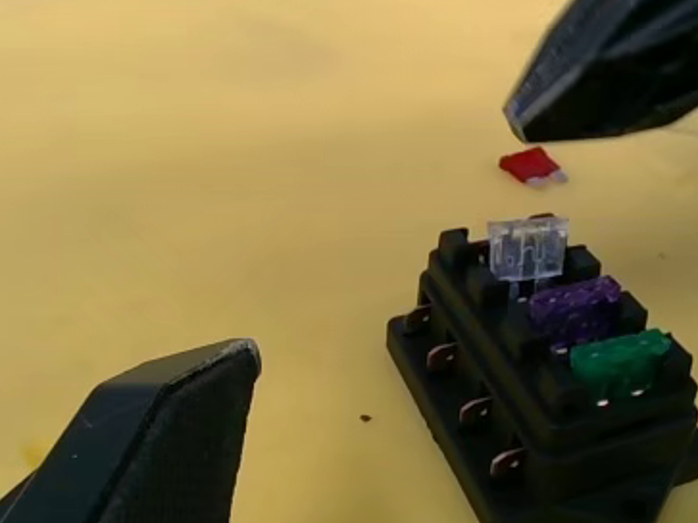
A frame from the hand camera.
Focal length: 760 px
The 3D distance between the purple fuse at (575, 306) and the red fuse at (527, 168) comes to 12 centimeters.
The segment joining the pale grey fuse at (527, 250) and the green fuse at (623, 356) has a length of 3 centimeters.
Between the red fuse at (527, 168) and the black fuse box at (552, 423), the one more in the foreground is the black fuse box.
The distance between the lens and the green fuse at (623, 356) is 14 centimeters.
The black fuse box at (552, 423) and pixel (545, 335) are 2 centimeters apart.
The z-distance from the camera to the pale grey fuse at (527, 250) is 16 centimeters.
